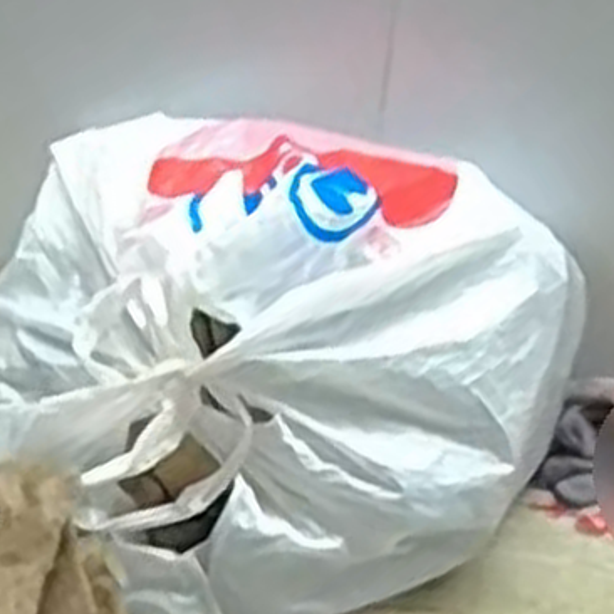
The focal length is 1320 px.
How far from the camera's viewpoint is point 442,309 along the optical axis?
642 mm

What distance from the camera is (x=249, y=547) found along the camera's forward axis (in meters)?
0.598

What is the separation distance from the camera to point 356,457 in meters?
0.606

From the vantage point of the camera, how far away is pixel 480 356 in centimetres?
62.3

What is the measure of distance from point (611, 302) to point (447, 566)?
0.214 metres

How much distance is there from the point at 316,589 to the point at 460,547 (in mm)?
78

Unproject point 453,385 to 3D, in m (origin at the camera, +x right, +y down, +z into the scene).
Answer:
(0.069, 0.037, 0.616)

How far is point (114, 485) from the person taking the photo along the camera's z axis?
2.043 feet

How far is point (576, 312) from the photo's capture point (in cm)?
69.0

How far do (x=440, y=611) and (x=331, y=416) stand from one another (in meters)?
0.114

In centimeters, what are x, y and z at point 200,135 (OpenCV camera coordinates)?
(-5.7, -9.2, 71.0)

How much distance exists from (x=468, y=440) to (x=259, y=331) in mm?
113

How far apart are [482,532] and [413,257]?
13.8cm

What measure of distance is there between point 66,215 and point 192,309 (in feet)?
0.562

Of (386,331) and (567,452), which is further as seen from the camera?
(567,452)

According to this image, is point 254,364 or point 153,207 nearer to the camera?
point 254,364

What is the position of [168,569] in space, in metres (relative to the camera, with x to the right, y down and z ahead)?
(-0.065, 0.123, 0.613)

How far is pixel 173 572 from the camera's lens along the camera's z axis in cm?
61.3

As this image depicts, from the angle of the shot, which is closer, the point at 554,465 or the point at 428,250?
the point at 428,250

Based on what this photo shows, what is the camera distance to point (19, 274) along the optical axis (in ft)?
2.445

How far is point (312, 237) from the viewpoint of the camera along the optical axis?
615mm
